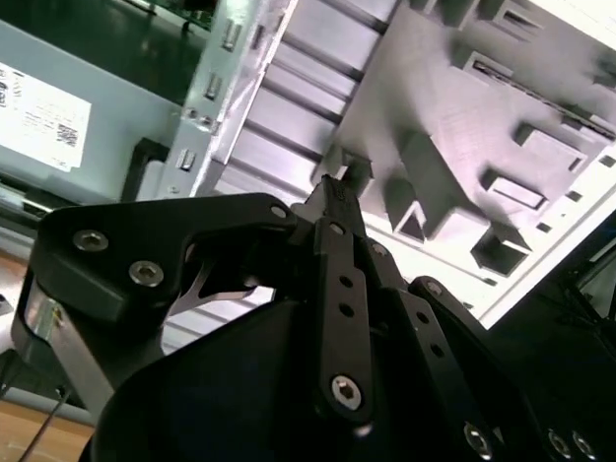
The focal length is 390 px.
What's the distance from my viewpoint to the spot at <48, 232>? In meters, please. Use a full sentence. The distance between the lens and the spot at <48, 232> is 0.073 metres.
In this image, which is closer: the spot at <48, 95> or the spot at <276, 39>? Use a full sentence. In the depth comparison of the spot at <48, 95> and the spot at <276, 39>, the closer one is the spot at <48, 95>.
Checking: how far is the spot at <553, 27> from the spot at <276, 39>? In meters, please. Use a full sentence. The actual distance between the spot at <553, 27> and the spot at <276, 39> is close to 0.208 metres.
